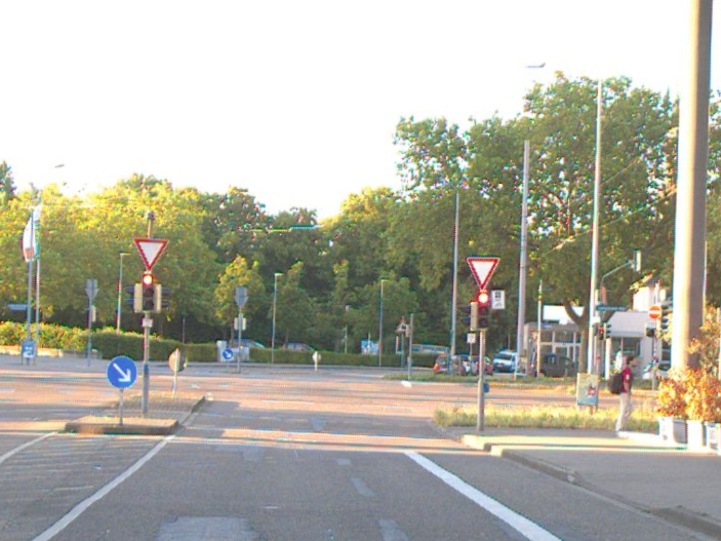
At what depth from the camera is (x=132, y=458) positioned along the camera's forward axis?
80.3 feet

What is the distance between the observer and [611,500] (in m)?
18.7

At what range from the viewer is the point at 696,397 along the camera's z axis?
95.7 ft

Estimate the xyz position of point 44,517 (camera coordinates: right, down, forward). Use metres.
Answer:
(-2.94, 2.19, 15.30)

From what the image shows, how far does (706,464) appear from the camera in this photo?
24483mm

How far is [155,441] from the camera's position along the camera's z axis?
93.9 feet

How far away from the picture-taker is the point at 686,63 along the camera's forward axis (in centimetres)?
3436

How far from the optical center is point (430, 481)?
827 inches

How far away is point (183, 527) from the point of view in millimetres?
14804

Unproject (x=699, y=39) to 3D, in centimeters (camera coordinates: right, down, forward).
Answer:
(696, -450, 3425)

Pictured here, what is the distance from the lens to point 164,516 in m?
15.8
